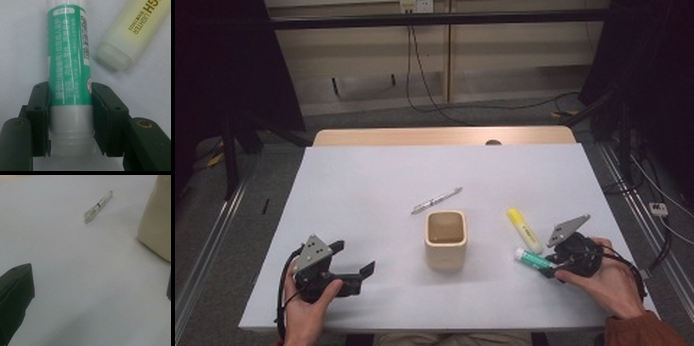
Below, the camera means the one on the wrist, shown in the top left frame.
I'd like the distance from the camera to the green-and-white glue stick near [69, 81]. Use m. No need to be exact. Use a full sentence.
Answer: The camera is separated from the green-and-white glue stick near [69, 81] by 0.08 m.
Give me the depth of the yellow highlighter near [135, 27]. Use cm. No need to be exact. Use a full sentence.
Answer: The yellow highlighter near [135, 27] sits 11 cm from the camera.
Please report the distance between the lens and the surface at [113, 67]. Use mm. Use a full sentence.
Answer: Looking through the camera, the surface at [113, 67] is about 123 mm away.
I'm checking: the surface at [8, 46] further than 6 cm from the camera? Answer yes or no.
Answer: Yes.
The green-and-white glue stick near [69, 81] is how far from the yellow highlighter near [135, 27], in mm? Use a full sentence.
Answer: From the yellow highlighter near [135, 27] to the green-and-white glue stick near [69, 81] it is 61 mm.
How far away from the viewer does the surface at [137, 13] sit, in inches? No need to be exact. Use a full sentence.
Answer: The surface at [137, 13] appears at a camera distance of 5 in.
